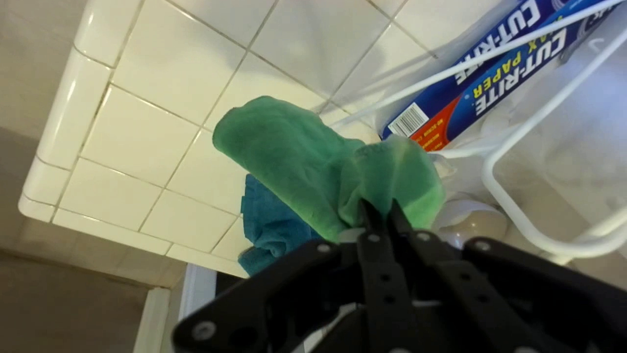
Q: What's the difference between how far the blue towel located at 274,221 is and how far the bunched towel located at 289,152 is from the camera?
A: 37.2 cm
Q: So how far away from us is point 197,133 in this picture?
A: 44.8 cm
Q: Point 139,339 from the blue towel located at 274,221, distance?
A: 202.1 cm
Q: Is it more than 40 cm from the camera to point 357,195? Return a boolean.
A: false
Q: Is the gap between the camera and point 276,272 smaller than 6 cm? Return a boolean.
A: false
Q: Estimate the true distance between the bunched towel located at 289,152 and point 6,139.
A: 173.8 cm
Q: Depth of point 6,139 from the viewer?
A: 142.2 cm
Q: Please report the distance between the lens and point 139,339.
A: 210.1 cm
